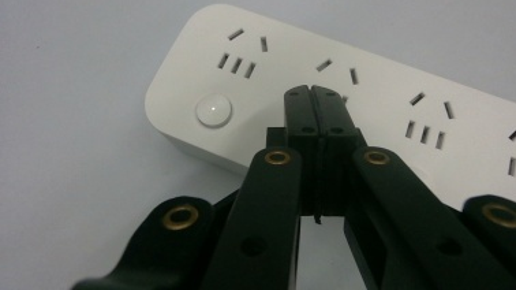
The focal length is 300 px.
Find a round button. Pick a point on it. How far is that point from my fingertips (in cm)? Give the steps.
Where the fingertips would meet: pixel (302, 113), depth ~ 10.8 cm
Round button: pixel (213, 106), depth ~ 12.4 cm
Forward = object depth - fingertip depth = 12.4 - 10.8 = 1.6 cm
Right of the fingertips ~ -3.6 cm
Down from the fingertips ~ -0.4 cm
Distance = sqrt(forward**2 + right**2 + down**2) = sqrt(1.6**2 + (-3.6)**2 + (-0.4)**2) = 4.0 cm
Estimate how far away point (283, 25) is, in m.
0.14
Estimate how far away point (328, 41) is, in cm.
13.5
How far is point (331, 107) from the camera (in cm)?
9.4
